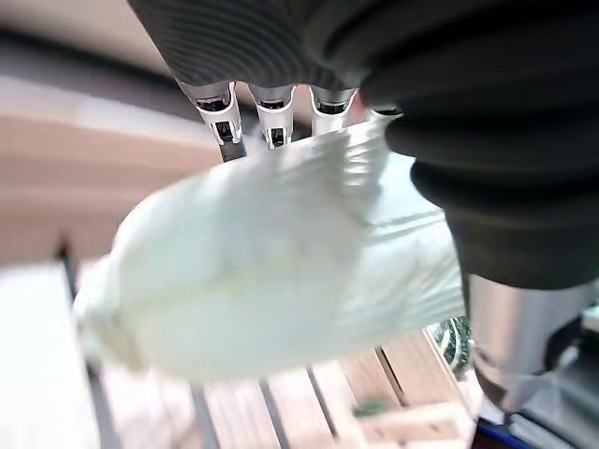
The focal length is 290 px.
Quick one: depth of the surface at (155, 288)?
In this image, the depth of the surface at (155, 288) is roughly 0.11 metres.
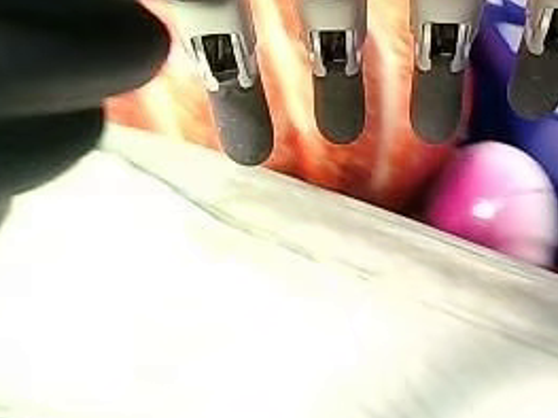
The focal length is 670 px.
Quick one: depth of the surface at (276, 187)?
In this image, the depth of the surface at (276, 187) is roughly 0.19 metres.
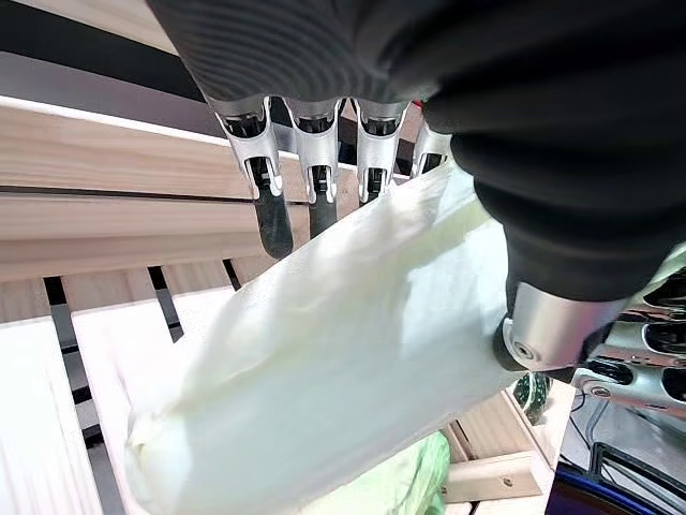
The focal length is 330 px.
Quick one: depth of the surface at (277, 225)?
In this image, the depth of the surface at (277, 225) is roughly 0.15 metres.
